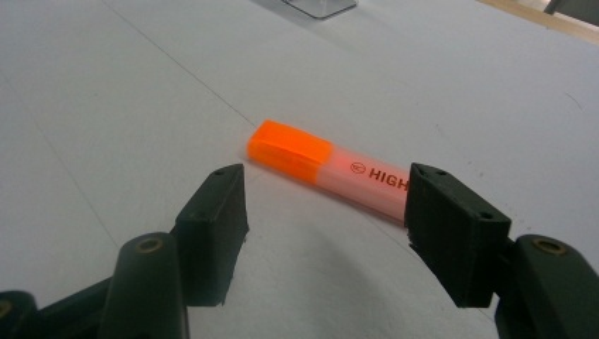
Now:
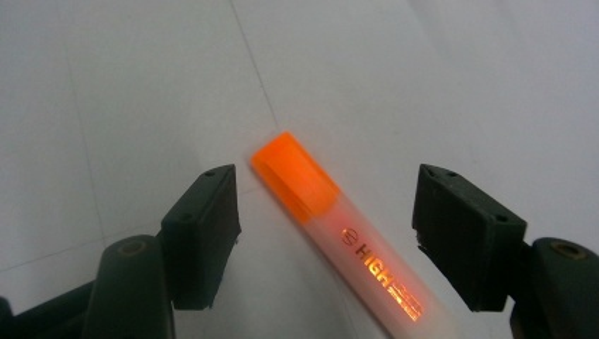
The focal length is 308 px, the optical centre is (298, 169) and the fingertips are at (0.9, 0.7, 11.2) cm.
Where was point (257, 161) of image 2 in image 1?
[253, 146]
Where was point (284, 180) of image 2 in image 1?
[283, 147]
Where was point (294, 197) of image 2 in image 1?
[296, 156]
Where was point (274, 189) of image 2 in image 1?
[277, 164]
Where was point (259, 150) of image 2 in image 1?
[250, 138]
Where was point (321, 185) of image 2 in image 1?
[315, 142]
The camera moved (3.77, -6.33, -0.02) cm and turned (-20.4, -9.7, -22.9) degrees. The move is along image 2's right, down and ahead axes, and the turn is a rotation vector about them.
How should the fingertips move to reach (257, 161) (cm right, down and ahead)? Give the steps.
In image 1: (253, 146)
Lens distortion: small
With the camera's turn undone = (253, 146) rotated by (20.4, 9.7, 22.9) degrees = (340, 24)
Shift in y = 24 - 161 = -137 px
Pixels from centre = 24 - 169 = -145 px
Depth = (focal length × move down - pixels from centre × move ahead) / shift = (308 × (-6.33) - (-145) × (-0.02)) / (-137) = (-1949.64 - 2.9) / (-137) = -1952.54 / (-137) = 14.3 cm
Right of the camera = (x - centre x) × depth / focal length = (257 - 298) × 14.3 / 308 = -1.9 cm
Down from the camera = (y - centre y) × depth / focal length = (161 - 169) × 14.3 / 308 = -0.4 cm
From the fingertips = (right, down, depth) - fingertips = (-1.9, -0.4, 14.3) - (0.9, 0.7, 11.2) = (-2.8, -1.1, 3.1) cm
If I closed now, would that point be between the fingertips? no
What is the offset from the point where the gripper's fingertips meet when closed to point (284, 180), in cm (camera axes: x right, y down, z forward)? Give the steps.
In image 1: (283, 147)
Lens distortion: small
With the camera's turn undone = (283, 147) rotated by (20.4, 9.7, 22.9) degrees = (370, 37)
Shift in y = 37 - 180 = -143 px
Pixels from centre = 37 - 169 = -132 px
Depth = (focal length × move down - pixels from centre × move ahead) / shift = (308 × (-6.33) - (-132) × (-0.02)) / (-143) = (-1949.64 - 2.64) / (-143) = -1952.28 / (-143) = 13.7 cm
Right of the camera = (x - centre x) × depth / focal length = (284 - 298) × 13.7 / 308 = -0.6 cm
Down from the camera = (y - centre y) × depth / focal length = (180 - 169) × 13.7 / 308 = 0.5 cm
From the fingertips = (right, down, depth) - fingertips = (-0.6, 0.5, 13.7) - (0.9, 0.7, 11.2) = (-1.5, -0.2, 2.5) cm
If I closed now, would that point be between the fingertips? no
